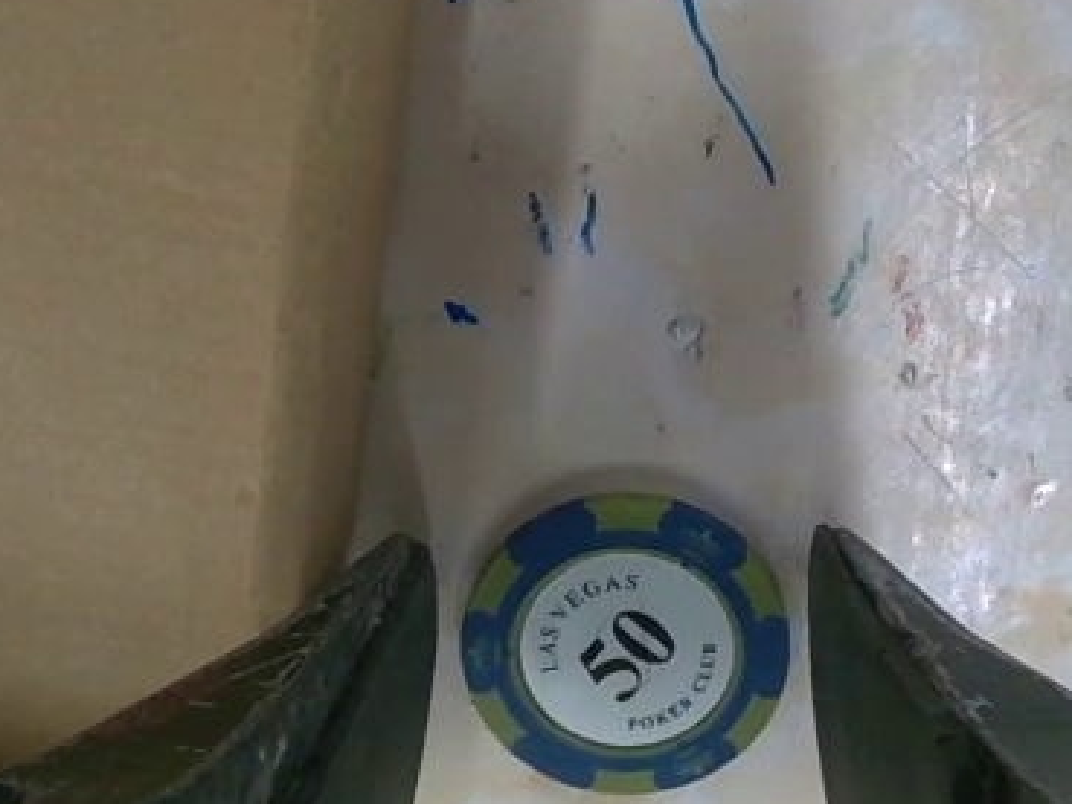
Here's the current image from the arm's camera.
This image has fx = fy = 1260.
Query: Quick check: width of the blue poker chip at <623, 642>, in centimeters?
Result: 3.9 cm.
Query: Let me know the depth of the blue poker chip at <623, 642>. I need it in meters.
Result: 0.152 m.
